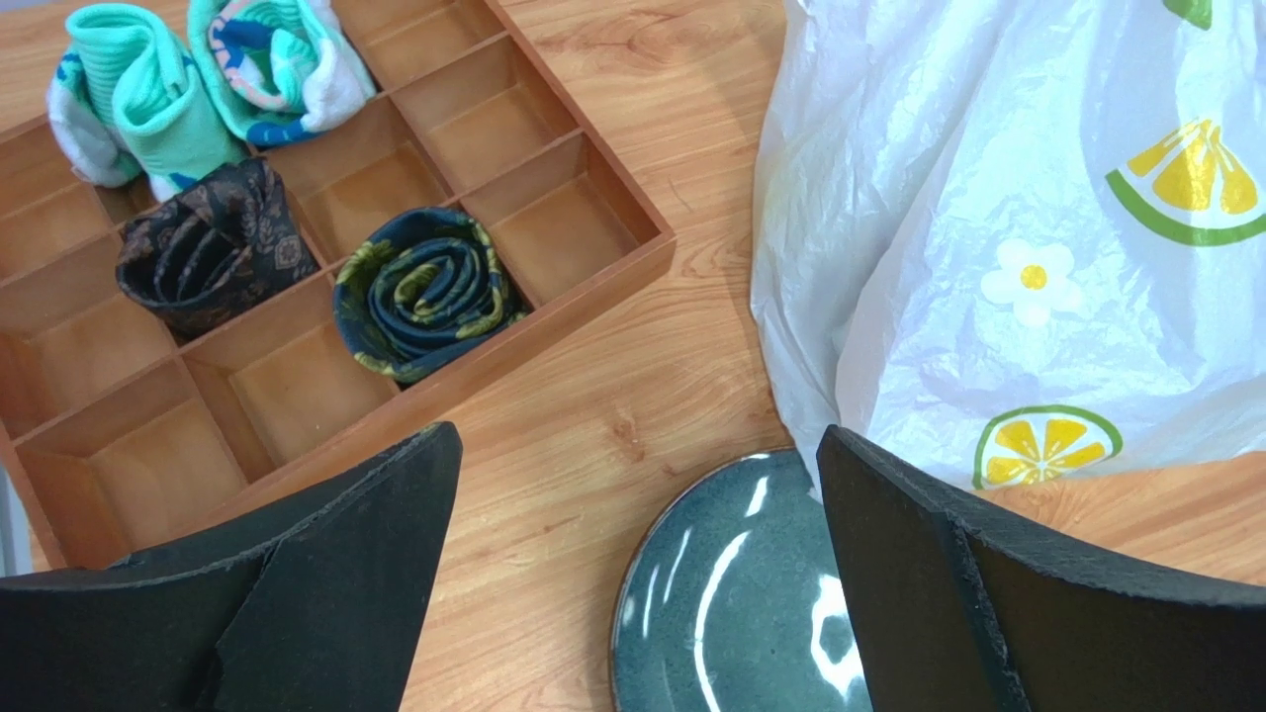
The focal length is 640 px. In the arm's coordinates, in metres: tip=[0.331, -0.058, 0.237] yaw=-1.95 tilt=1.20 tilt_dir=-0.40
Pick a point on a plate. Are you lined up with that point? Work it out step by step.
Plate: pixel (732, 631)
Spot straight below the gripper: (624, 524)
Offset right in the picture ≈ 0.059 m
Offset up in the picture ≈ -0.056 m
Picture right, in the arm's axes = (cos(yaw), sin(yaw)) = (cos(-1.95), sin(-1.95)) = (-0.370, -0.929)
Picture up, in the arm's axes = (-sin(yaw), cos(yaw)) = (0.929, -0.370)
Move = offset right · picture right + offset up · picture up = 0.059 · (-0.370, -0.929) + (-0.056) · (0.929, -0.370) = (-0.074, -0.034) m
Goal = tip + move = (0.331, -0.058) + (-0.074, -0.034) = (0.257, -0.092) m
Length of the move = √((-0.074)² + (-0.034)²) = 0.081 m
Lined up (within 0.02 m)? 0.081 ≥ 0.02, so no
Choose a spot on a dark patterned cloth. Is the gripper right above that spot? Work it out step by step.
Dark patterned cloth: pixel (213, 255)
Spot straight below the gripper: (624, 524)
Offset right in the picture ≈ -0.219 m
Offset up in the picture ≈ 0.128 m
Picture right, in the arm's axes = (cos(yaw), sin(yaw)) = (cos(-1.95), sin(-1.95)) = (-0.370, -0.929)
Picture up, in the arm's axes = (-sin(yaw), cos(yaw)) = (0.929, -0.370)
Move = offset right · picture right + offset up · picture up = -0.219 · (-0.370, -0.929) + 0.128 · (0.929, -0.370) = (0.200, 0.156) m
Goal = tip + move = (0.331, -0.058) + (0.200, 0.156) = (0.531, 0.098) m
Length of the move = √(0.200² + 0.156²) = 0.254 m
Lined up (within 0.02 m)? 0.254 ≥ 0.02, so no
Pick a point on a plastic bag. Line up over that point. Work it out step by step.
Plastic bag: pixel (1009, 263)
Spot straight below the gripper: (624, 524)
Offset right in the picture ≈ 0.167 m
Offset up in the picture ≈ 0.103 m
Picture right, in the arm's axes = (cos(yaw), sin(yaw)) = (cos(-1.95), sin(-1.95)) = (-0.370, -0.929)
Picture up, in the arm's axes = (-sin(yaw), cos(yaw)) = (0.929, -0.370)
Move = offset right · picture right + offset up · picture up = 0.167 · (-0.370, -0.929) + 0.103 · (0.929, -0.370) = (0.034, -0.193) m
Goal = tip + move = (0.331, -0.058) + (0.034, -0.193) = (0.365, -0.251) m
Length of the move = √(0.034² + (-0.193)²) = 0.196 m
Lined up already (within 0.02 m)? 0.196 ≥ 0.02, so no
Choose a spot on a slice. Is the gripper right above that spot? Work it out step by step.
Slice: pixel (1043, 441)
Spot straight below the gripper: (624, 524)
Offset right in the picture ≈ 0.193 m
Offset up in the picture ≈ 0.032 m
Picture right, in the arm's axes = (cos(yaw), sin(yaw)) = (cos(-1.95), sin(-1.95)) = (-0.370, -0.929)
Picture up, in the arm's axes = (-sin(yaw), cos(yaw)) = (0.929, -0.370)
Move = offset right · picture right + offset up · picture up = 0.193 · (-0.370, -0.929) + 0.032 · (0.929, -0.370) = (-0.042, -0.191) m
Goal = tip + move = (0.331, -0.058) + (-0.042, -0.191) = (0.289, -0.249) m
Length of the move = √((-0.042)² + (-0.191)²) = 0.196 m
Lined up (within 0.02 m)? 0.196 ≥ 0.02, so no
